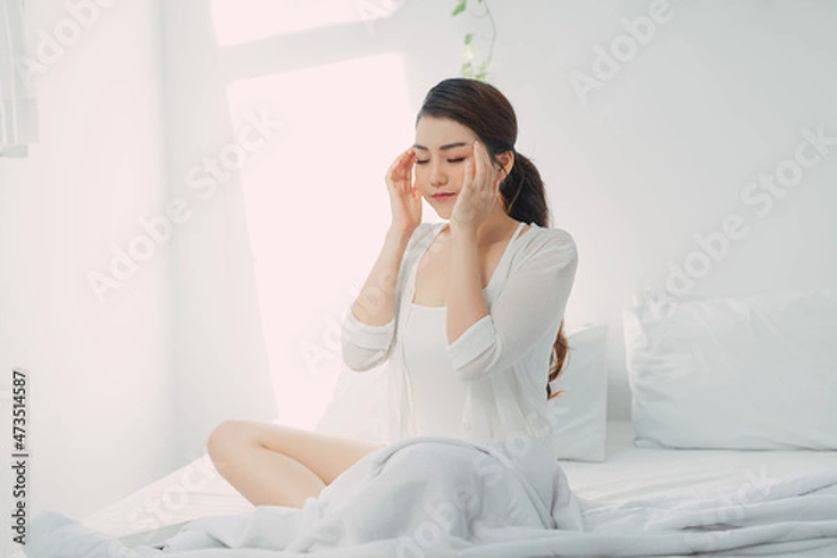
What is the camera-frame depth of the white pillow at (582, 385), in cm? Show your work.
Edges: (585, 327), (585, 462)
True size parallel to the image plane ≈ 37.0 cm
Apparent size = 462 - 327 = 135 px
Focal length ≈ 1010 px
Depth = focal length × true size / apparent size = 1010 × 37.0 / 135 = 276.8 cm
